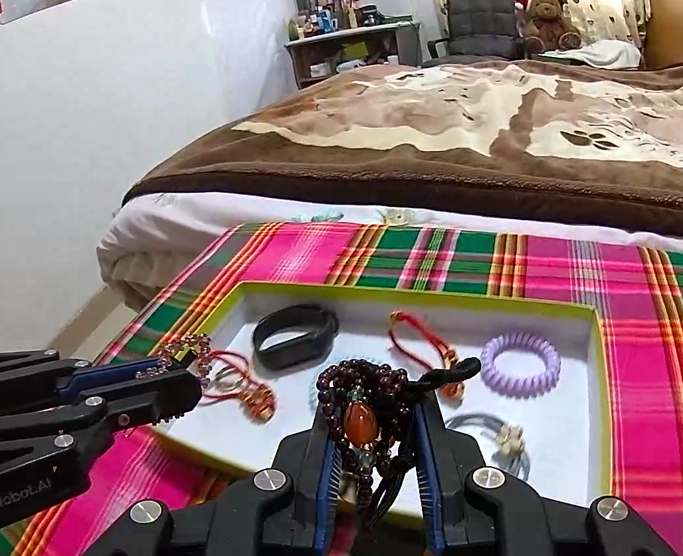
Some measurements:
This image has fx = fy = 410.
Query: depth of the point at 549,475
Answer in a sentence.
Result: The distance from the camera to the point at 549,475 is 0.181 metres.
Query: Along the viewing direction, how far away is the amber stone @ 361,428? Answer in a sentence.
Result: Seen from the camera, the amber stone @ 361,428 lies at a depth of 0.102 metres.
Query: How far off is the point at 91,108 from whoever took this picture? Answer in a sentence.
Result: The distance from the camera to the point at 91,108 is 1.257 metres.
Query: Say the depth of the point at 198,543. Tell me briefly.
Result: The point at 198,543 is at a depth of 0.062 metres.
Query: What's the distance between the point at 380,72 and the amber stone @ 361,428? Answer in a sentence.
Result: The direct distance between the point at 380,72 and the amber stone @ 361,428 works out to 1.752 metres.
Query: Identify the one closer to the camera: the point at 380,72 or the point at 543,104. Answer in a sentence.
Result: Between the point at 380,72 and the point at 543,104, the one that comes first in depth is the point at 543,104.
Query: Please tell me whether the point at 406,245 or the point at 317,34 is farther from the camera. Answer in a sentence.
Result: Between the point at 406,245 and the point at 317,34, the greater distance from the camera belongs to the point at 317,34.
